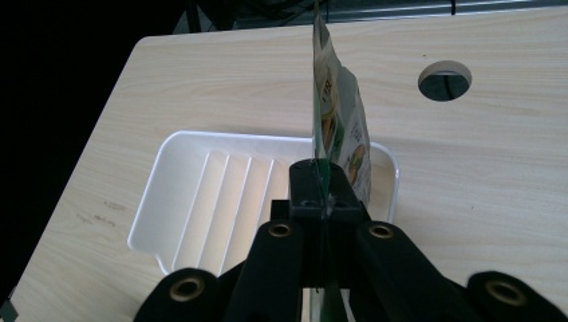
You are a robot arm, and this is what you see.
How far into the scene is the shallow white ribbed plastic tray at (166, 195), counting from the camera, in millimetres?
303mm
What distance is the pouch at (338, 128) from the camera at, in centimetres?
12.3cm
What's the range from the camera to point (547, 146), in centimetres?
24.5cm
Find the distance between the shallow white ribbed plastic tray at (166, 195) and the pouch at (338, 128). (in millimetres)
236mm
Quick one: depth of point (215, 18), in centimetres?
143.8cm
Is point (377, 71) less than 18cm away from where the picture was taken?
no
